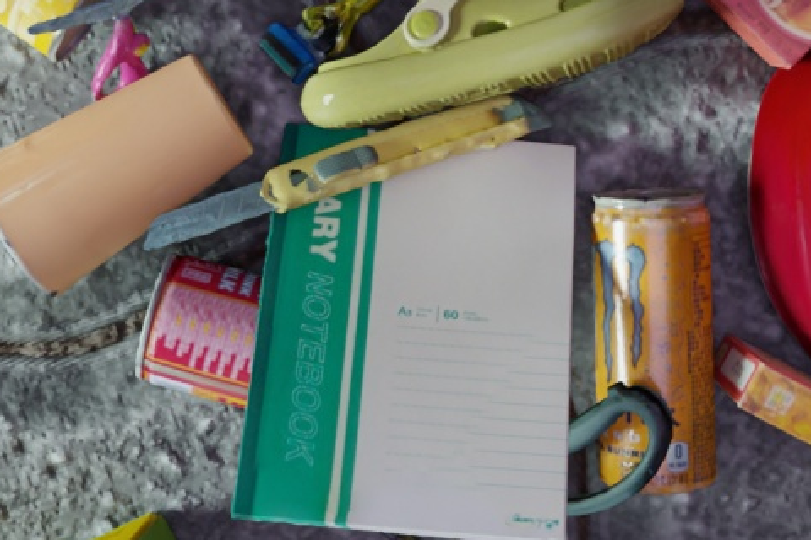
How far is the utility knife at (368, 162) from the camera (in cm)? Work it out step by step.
Edges: (151, 227), (536, 108)
True size across the line of sight ≈ 19.9 cm
Apparent size = √((536 − 151)² + (227 − 108)²) = 403 px
Focal length ≈ 1550 px
Depth = focal length × true size ÷ apparent size = 1550 × 19.9 ÷ 403 = 76.5 cm
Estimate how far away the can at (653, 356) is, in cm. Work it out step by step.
Edges: (649, 190), (657, 494)
True size across the line of sight ≈ 15.0 cm
Apparent size = √((657 − 649)² + (494 − 190)²) = 304 px
Depth = focal length × true size ÷ apparent size = 1550 × 15.0 ÷ 304 = 76.5 cm
